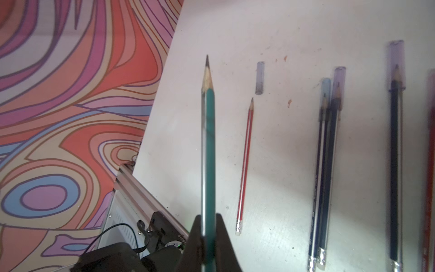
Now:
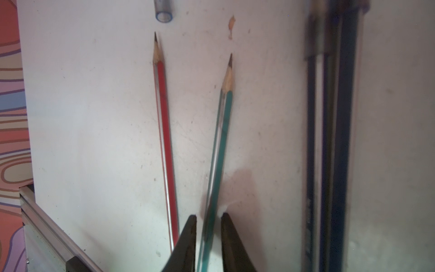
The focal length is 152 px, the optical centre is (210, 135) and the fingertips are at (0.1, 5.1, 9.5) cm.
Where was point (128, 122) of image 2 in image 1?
[225, 134]
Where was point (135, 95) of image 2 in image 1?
[232, 121]
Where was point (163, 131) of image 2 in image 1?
[247, 141]
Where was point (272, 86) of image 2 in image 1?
[304, 129]
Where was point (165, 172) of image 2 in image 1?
[244, 160]
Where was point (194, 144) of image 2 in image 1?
[263, 149]
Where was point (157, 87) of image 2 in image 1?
[248, 120]
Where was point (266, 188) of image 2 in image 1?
[297, 171]
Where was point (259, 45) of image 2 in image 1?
[301, 112]
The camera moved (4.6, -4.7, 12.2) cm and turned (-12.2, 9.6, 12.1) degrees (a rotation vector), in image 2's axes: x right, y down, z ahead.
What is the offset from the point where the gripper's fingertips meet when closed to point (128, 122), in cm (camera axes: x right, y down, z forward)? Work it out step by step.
Match in image 1: (225, 134)
Lens distortion: small
Without the rotation = (225, 134) rotated by (12.2, -9.6, -12.1) degrees = (196, 101)
Parallax in x = 196 − 128 = 68 px
Pixels from centre = 196 − 210 = -14 px
Depth = (focal length × move right − pixels from centre × move ahead) ÷ parallax = (152 × 4.6 − (-14) × 12.2) ÷ 68 = (699.2 − (-170.8)) ÷ 68 = 870 ÷ 68 = 12.8 cm
Right of the camera = (x − centre x) × depth ÷ focal length = (128 − 210) × 12.8 ÷ 152 = -6.9 cm
Down from the camera = (y − centre y) × depth ÷ focal length = (122 − 135) × 12.8 ÷ 152 = -1.1 cm
From the fingertips = (right, down, depth) − fingertips = (-6.9, -1.1, 12.8) − (0.1, 5.1, 9.5) = (-7.0, -6.2, 3.3) cm
Would the fingertips close on that exact spot? no
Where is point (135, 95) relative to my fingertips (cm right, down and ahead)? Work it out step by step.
Match in image 1: (232, 121)
Lens distortion: small
Without the rotation = (232, 121) rotated by (12.2, -9.6, -12.1) degrees = (200, 86)
Parallax in x = 200 − 135 = 65 px
Pixels from centre = 200 − 210 = -10 px
Depth = (focal length × move right − pixels from centre × move ahead) ÷ parallax = (152 × 4.6 − (-10) × 12.2) ÷ 65 = (699.2 − (-122)) ÷ 65 = 821.2 ÷ 65 = 12.6 cm
Right of the camera ≈ -6.2 cm
Down from the camera ≈ -3.1 cm
From the fingertips = (right, down, depth) − fingertips = (-6.2, -3.1, 12.6) − (0.1, 5.1, 9.5) = (-6.3, -8.2, 3.1) cm
Would the fingertips close on that exact spot? no
